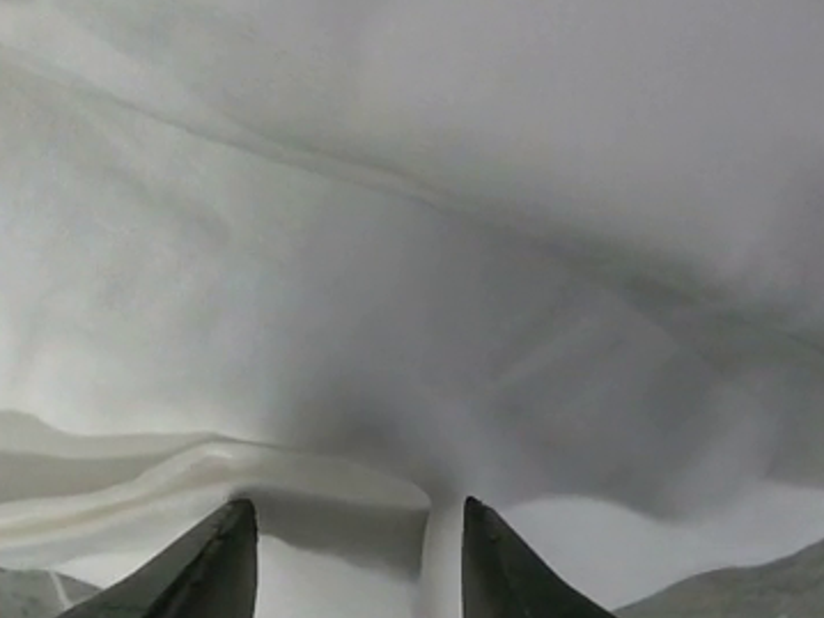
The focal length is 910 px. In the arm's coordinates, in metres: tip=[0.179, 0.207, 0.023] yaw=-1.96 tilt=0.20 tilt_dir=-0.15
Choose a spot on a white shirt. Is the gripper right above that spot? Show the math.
White shirt: pixel (324, 281)
Spot straight below the gripper: (361, 475)
Error right in the image ≈ -0.004 m
Error up in the image ≈ 0.041 m
Image right, in the arm's axes = (cos(yaw), sin(yaw)) = (cos(-1.96), sin(-1.96)) = (-0.379, -0.925)
Image up, in the arm's axes = (-sin(yaw), cos(yaw)) = (0.925, -0.379)
Move = error right × image right + error up × image up = -0.004 × (-0.379, -0.925) + 0.041 × (0.925, -0.379) = (0.039, -0.012) m
Goal = tip + move = (0.179, 0.207) + (0.039, -0.012) = (0.218, 0.195) m
Distance to move = √(0.039² + (-0.012)²) = 0.041 m
Lined up (within 0.02 m)? 0.041 ≥ 0.02, so no
